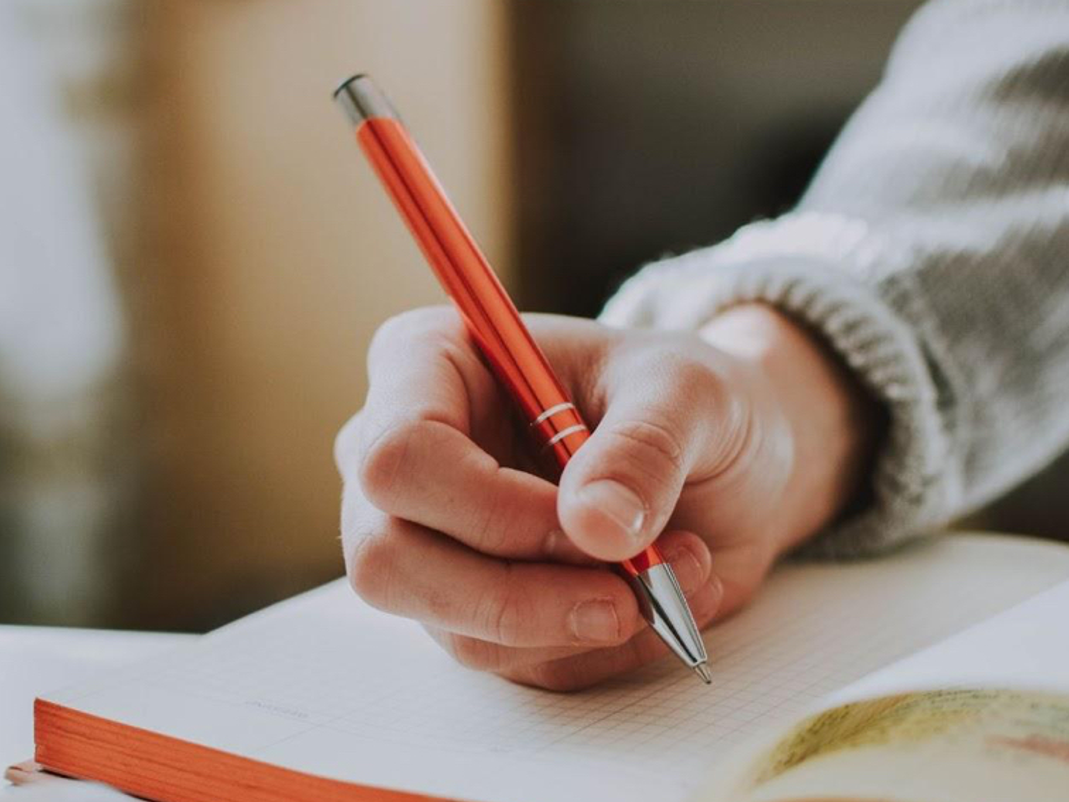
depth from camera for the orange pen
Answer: about 15.8 inches
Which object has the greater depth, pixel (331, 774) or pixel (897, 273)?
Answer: pixel (897, 273)
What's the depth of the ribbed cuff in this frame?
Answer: about 19.2 inches
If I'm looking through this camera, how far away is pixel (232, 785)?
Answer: about 14.0 inches
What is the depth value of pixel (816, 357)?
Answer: about 19.4 inches
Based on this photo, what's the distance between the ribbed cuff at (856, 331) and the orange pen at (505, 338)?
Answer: about 4.7 inches
